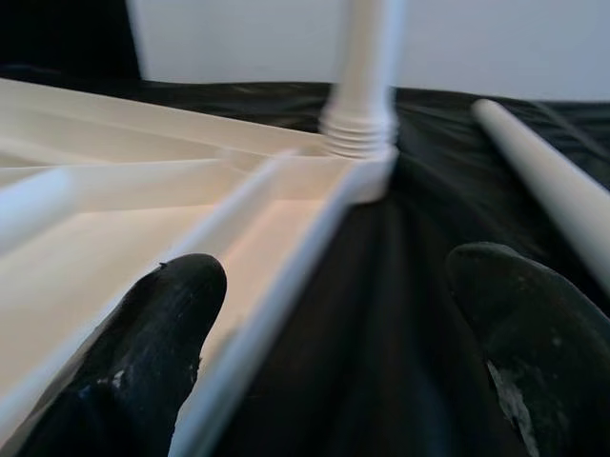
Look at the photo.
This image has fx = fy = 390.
How far does the point at (145, 320) lie from the point of view of this shot in centimeters?
Answer:
roughly 6.7 centimeters
Kindly provide the distance between the point at (195, 320) and the point at (145, 320). (in centimeters)
Answer:
roughly 1.4 centimeters
What's the camera's distance to the point at (306, 175) in centimeters?
Answer:
roughly 23.0 centimeters
Distance from camera: which is greater, the point at (440, 384) or the point at (367, 128)?
Answer:
the point at (367, 128)
Could you figure out which of the point at (195, 320) and the point at (504, 228) is farther away?
Answer:
the point at (504, 228)
